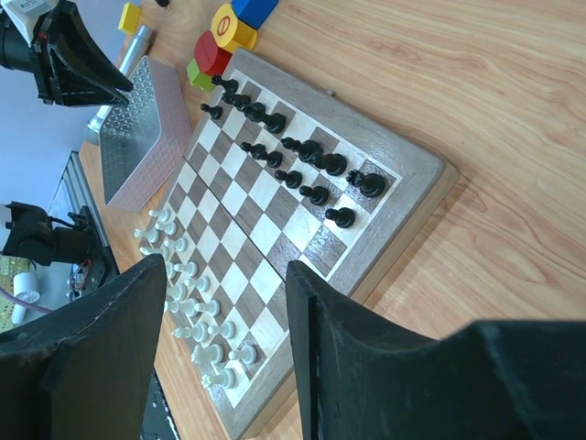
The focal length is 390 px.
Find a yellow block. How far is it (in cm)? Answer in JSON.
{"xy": [233, 34], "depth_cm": 44.2}
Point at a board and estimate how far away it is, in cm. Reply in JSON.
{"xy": [253, 226], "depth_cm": 37.0}
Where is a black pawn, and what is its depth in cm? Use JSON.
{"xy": [341, 215], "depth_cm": 28.9}
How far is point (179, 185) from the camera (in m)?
0.483
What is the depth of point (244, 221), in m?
0.381
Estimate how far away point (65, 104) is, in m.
0.488
